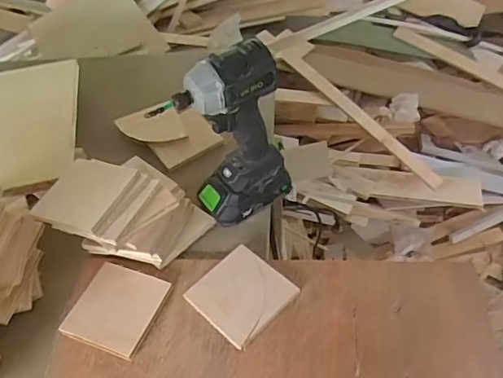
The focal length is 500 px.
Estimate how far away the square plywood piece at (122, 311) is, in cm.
60.0
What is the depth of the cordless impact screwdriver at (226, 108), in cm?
62.0
